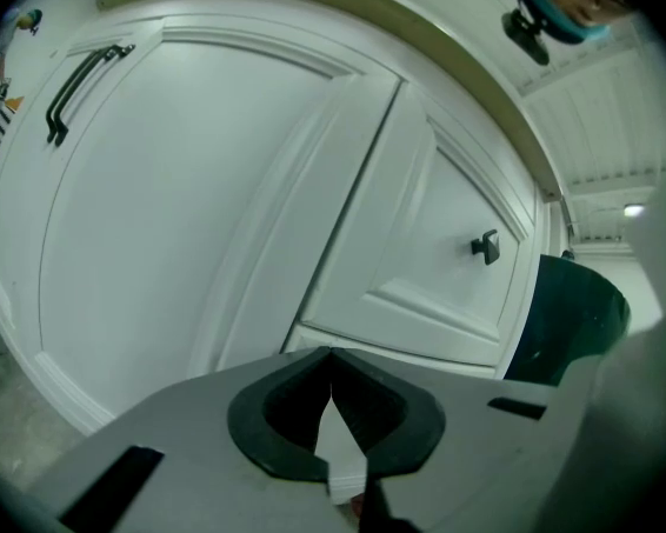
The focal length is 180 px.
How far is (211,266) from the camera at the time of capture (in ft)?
0.288

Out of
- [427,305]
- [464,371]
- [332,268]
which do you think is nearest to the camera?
[332,268]

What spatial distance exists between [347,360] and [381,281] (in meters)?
0.053

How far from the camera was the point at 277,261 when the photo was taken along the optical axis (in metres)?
0.094

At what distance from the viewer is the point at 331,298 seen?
104 mm

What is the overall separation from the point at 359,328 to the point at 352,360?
0.085 feet

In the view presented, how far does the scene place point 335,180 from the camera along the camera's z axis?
0.329ft

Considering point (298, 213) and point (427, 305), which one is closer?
point (298, 213)

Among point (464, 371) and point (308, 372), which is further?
point (464, 371)

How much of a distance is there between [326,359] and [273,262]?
6.3 centimetres

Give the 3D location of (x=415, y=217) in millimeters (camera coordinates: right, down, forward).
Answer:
(61, -36, 123)

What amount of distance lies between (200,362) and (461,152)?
264 millimetres

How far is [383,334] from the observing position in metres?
0.117

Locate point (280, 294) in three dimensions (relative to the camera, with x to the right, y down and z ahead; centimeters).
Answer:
(-2.9, 1.6, 9.6)

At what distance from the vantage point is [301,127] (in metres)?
0.094

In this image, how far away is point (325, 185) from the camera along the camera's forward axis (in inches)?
3.88

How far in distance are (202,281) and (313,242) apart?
6.8 centimetres

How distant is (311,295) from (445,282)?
0.115m

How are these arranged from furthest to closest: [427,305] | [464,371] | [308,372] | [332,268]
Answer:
1. [464,371]
2. [427,305]
3. [332,268]
4. [308,372]

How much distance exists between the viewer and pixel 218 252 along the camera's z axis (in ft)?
0.290

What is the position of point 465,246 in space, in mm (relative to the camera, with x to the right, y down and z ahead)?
(125, -18, 146)

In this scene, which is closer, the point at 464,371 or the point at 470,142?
the point at 470,142

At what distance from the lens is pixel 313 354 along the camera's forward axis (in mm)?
95
